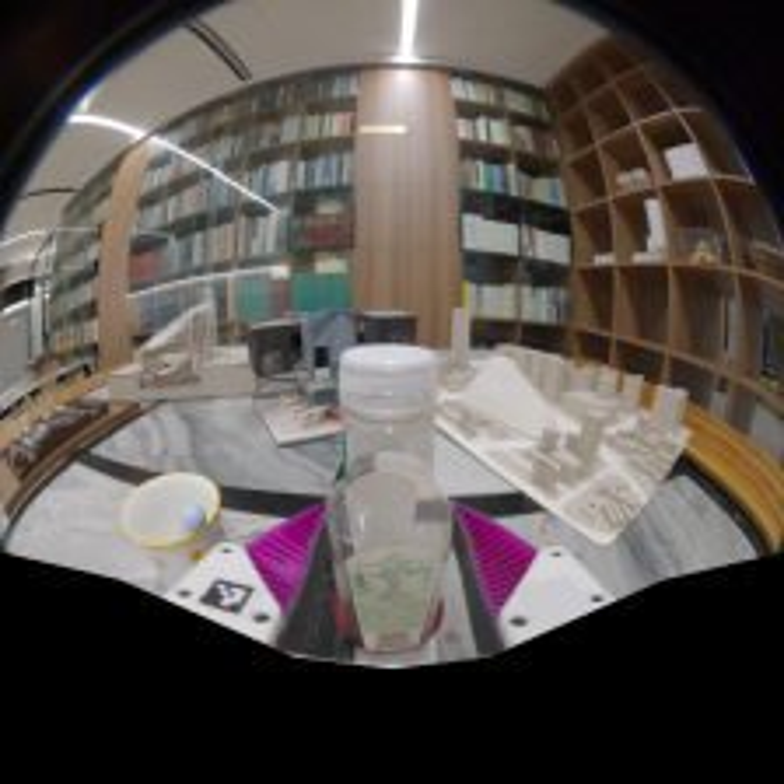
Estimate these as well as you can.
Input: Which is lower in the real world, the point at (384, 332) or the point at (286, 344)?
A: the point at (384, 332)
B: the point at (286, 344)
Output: B: the point at (286, 344)
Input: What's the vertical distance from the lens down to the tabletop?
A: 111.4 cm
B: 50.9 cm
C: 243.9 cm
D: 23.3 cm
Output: D: 23.3 cm
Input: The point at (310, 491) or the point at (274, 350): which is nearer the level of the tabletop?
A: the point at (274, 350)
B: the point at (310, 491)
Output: B: the point at (310, 491)
